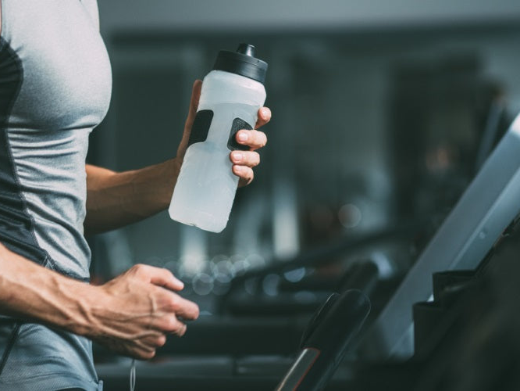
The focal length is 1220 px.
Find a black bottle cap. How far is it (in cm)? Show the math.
Position in the image: (242, 62)
Edge pixels: (217, 56), (268, 68)
Size in the image = √((268 - 217)² + (68 - 56)²) = 52 px
True size ≈ 6.5 cm
Depth = focal length · true size / size in the image = 1220 · 6.5 / 52 = 152.5 cm
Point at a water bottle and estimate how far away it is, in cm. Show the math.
Position in the image: (218, 139)
Edge pixels: (194, 225), (246, 44)
Size in the image = √((246 - 194)² + (225 - 44)²) = 188 px
True size ≈ 24.0 cm
Depth = focal length · true size / size in the image = 1220 · 24.0 / 188 = 155.7 cm
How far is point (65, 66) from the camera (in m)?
1.445
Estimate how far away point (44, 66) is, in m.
1.421
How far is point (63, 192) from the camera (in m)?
1.503
